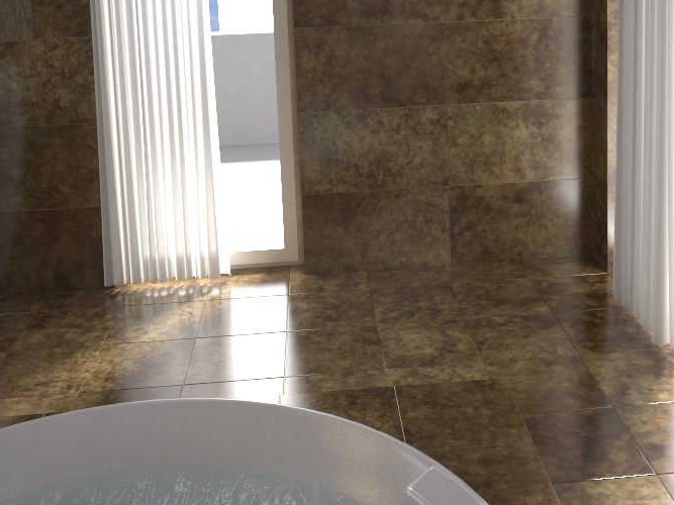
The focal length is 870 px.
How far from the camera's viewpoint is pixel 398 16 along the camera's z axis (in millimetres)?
3534

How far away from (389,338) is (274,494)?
3.35 ft

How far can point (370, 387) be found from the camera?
301cm

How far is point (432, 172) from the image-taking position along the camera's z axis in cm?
377

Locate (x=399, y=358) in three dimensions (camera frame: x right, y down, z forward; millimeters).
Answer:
(219, 350, 3174)

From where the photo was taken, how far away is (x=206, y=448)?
254 cm

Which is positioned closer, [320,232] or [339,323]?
[339,323]

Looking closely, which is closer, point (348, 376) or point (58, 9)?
point (348, 376)

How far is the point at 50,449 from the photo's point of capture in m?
2.51

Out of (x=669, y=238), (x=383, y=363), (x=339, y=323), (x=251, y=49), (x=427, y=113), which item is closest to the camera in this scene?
(x=669, y=238)

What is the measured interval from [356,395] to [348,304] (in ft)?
3.00

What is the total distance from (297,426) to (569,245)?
1884 millimetres

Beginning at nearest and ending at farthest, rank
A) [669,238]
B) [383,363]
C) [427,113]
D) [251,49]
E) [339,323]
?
[669,238], [383,363], [339,323], [427,113], [251,49]

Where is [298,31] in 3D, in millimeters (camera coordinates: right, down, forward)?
(-165, -899, 3542)

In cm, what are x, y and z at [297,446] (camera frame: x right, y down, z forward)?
(-10, 49, 247)

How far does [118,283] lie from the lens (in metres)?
3.82

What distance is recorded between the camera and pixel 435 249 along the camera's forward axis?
153 inches

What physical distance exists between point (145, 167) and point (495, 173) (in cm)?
148

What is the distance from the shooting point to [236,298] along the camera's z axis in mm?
3724

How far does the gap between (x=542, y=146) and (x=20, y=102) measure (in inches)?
86.4

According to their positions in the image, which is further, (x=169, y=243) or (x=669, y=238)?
(x=169, y=243)

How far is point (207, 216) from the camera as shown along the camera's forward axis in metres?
3.75

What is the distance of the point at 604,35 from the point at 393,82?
895 millimetres
